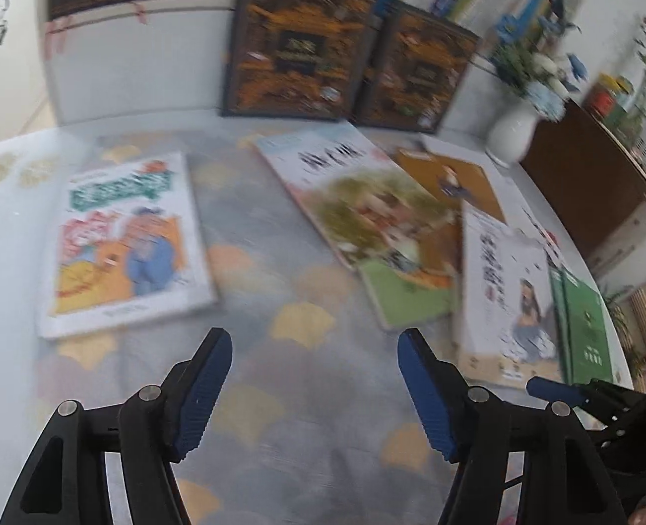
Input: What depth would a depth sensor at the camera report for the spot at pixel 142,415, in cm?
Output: 6.1 centimeters.
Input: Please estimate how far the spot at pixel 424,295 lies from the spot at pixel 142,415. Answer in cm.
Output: 28.2 centimeters.
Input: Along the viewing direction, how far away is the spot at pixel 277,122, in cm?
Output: 43.4 centimeters.
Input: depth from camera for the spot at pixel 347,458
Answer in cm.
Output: 20.4 centimeters.
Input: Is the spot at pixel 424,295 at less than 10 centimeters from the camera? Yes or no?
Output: No.
